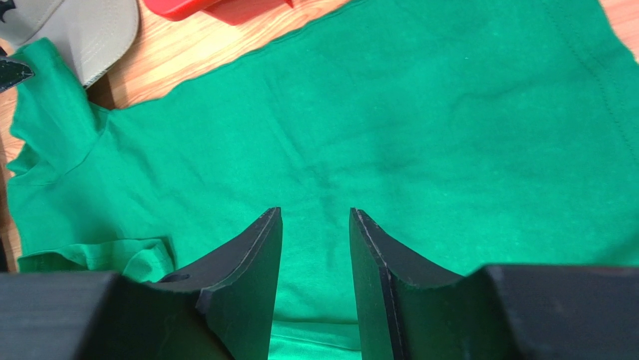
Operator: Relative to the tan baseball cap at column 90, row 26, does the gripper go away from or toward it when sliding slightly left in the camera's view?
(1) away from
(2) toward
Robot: (2)
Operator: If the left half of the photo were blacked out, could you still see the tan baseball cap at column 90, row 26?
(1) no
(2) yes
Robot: (1)
